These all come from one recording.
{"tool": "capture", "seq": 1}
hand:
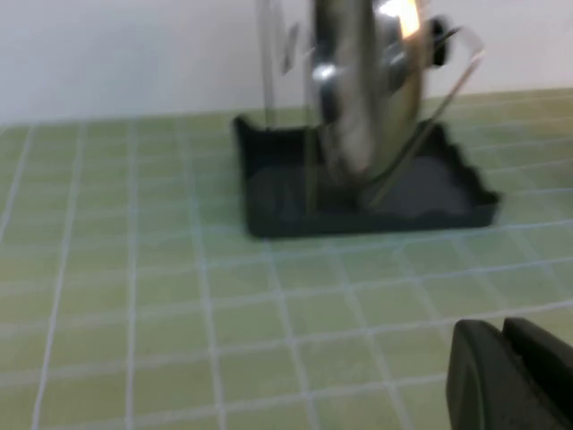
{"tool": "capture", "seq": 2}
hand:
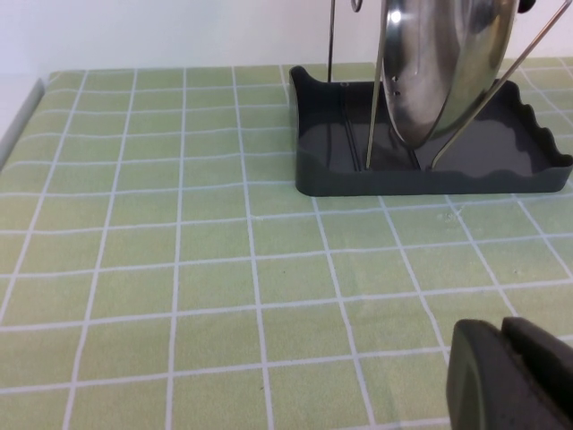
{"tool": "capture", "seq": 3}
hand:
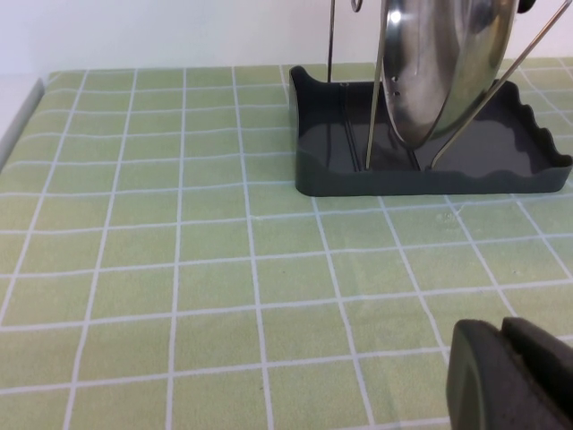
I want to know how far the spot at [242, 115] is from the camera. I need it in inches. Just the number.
20.8
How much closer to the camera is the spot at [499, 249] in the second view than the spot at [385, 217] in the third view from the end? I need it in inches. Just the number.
2.5
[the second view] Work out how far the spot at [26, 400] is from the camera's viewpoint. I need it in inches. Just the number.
11.4
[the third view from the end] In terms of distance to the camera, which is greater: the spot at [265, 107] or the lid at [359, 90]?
spot at [265, 107]
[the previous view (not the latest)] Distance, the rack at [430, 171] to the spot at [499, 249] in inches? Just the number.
3.0
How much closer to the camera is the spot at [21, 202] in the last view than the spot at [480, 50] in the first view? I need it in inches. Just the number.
7.6
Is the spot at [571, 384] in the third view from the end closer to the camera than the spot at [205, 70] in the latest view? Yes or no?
Yes.
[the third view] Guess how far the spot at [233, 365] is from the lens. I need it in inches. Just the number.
12.0
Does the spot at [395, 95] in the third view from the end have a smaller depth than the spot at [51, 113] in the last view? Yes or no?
Yes.
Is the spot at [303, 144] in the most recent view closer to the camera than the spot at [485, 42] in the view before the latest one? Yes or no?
No.
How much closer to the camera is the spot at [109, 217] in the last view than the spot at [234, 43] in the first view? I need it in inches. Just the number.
7.1
